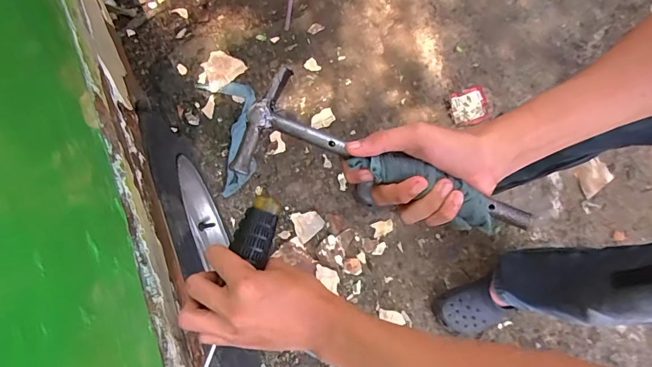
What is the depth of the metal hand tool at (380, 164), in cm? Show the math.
Edge pixels: (240, 142), (532, 216)
Actual size across the line of sight ~ 25.9 cm
Apparent size = sqrt((532 - 240)**2 + (216 - 142)**2) = 301 px
Focal length ~ 430 px
Depth = focal length * actual size / apparent size = 430 * 25.9 / 301 = 37.0 cm
